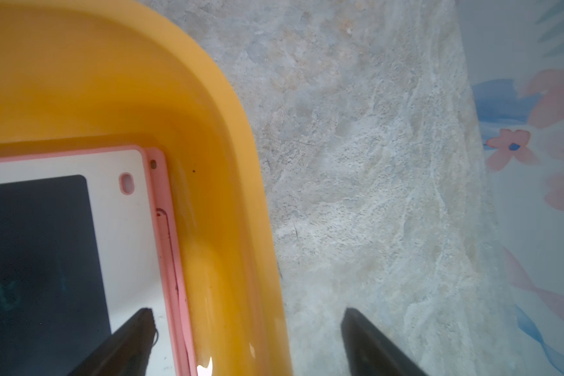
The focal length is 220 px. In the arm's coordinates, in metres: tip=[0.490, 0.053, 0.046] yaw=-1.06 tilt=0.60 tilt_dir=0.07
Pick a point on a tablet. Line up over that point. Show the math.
Tablet: pixel (59, 268)
Where the gripper would land: (253, 321)
Offset right in the image ≈ -0.087 m
Offset up in the image ≈ 0.019 m
Image right, in the arm's axes = (cos(yaw), sin(yaw)) = (cos(-1.06), sin(-1.06)) = (0.489, -0.872)
Image up, in the arm's axes = (-sin(yaw), cos(yaw)) = (0.872, 0.489)
Move = offset right × image right + offset up × image up = -0.087 × (0.489, -0.872) + 0.019 × (0.872, 0.489) = (-0.026, 0.085) m
New position = tip + move = (0.490, 0.053) + (-0.026, 0.085) = (0.464, 0.138) m
Distance to move = √((-0.026)² + 0.085²) = 0.089 m
Lined up already (within 0.02 m)? 0.089 ≥ 0.02, so no
